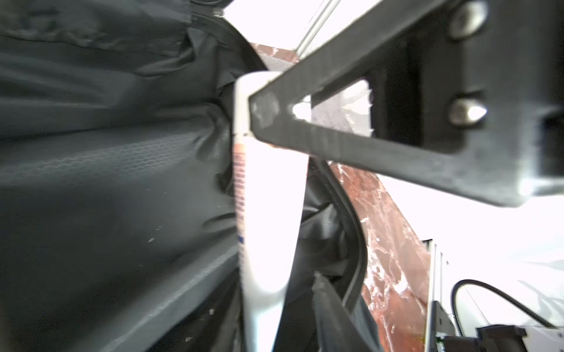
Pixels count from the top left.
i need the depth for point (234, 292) 0.080 m
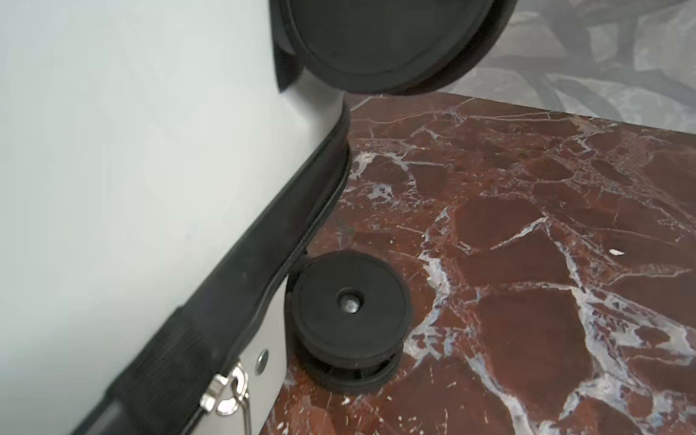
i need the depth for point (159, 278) 0.074 m
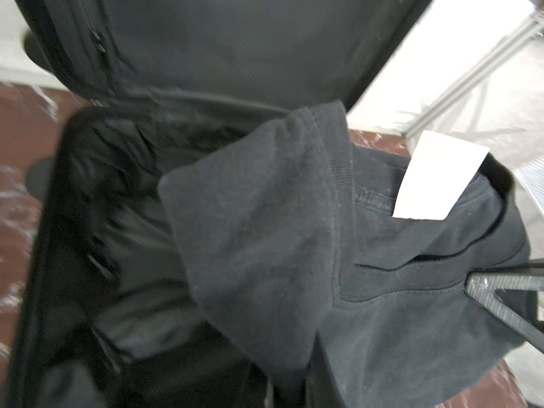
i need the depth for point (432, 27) 0.441 m
